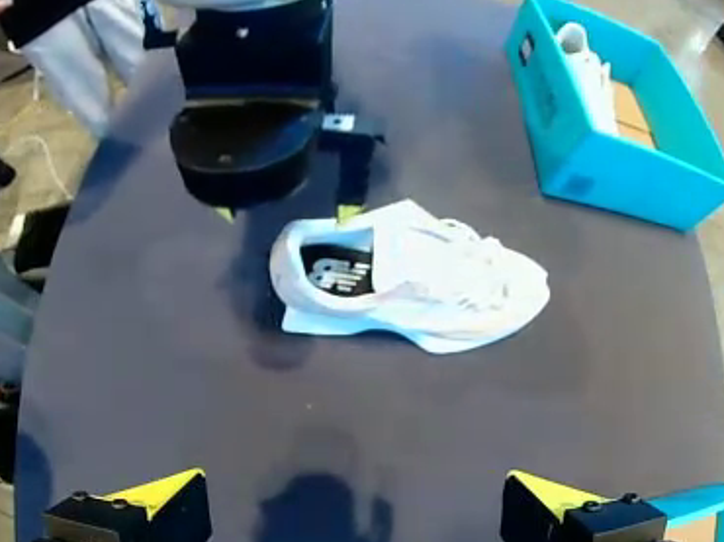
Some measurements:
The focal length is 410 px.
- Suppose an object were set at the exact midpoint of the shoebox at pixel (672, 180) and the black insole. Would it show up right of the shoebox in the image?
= no
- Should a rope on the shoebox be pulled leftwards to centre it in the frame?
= yes
